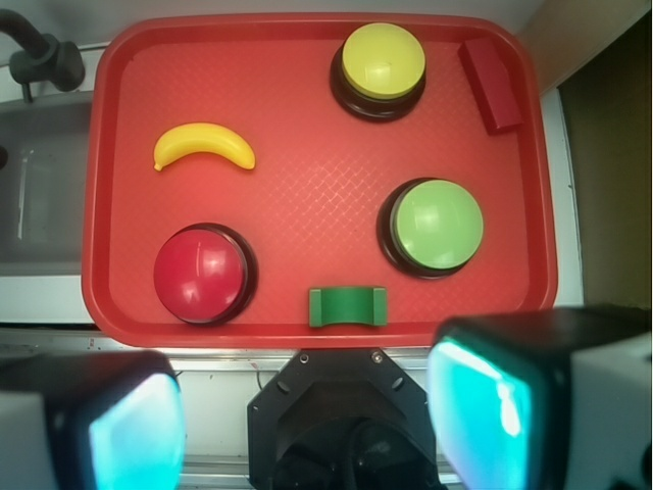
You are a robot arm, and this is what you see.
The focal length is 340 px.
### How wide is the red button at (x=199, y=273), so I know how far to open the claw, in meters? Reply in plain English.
Width-wise, the red button at (x=199, y=273) comes in at 0.070 m.

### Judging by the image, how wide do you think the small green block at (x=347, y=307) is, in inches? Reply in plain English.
Width-wise, the small green block at (x=347, y=307) comes in at 1.1 in.

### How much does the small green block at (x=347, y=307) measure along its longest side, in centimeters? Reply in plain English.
The real-world length of the small green block at (x=347, y=307) comes to approximately 6.2 cm.

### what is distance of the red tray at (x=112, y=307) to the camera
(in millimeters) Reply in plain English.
The depth of the red tray at (x=112, y=307) is 281 mm.

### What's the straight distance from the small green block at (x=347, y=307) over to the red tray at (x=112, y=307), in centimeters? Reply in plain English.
The estimated distance from the red tray at (x=112, y=307) to the small green block at (x=347, y=307) is 19.9 cm.

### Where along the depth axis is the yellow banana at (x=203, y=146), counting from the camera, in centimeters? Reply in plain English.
The yellow banana at (x=203, y=146) lies at roughly 28.3 cm from the camera.

